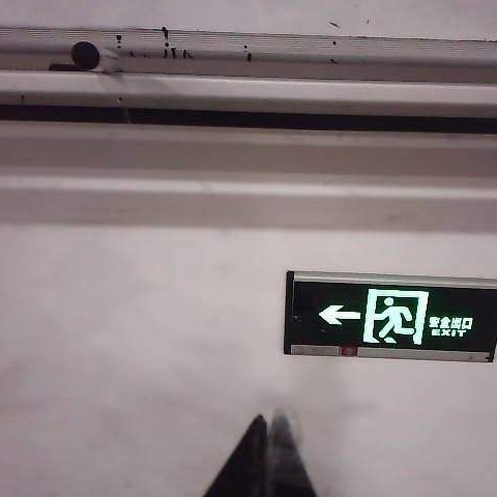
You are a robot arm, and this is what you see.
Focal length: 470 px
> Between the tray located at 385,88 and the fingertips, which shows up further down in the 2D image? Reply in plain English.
In the 2D image, the fingertips appear further down.
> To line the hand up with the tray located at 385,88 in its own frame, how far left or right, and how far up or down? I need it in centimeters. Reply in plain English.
To line the gripper up with the tray located at 385,88 in its own frame, it should move 7 cm to the right and 5 cm up.
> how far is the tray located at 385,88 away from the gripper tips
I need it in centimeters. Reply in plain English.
From the end effector fingertips to the tray located at 385,88 it is 28 cm.
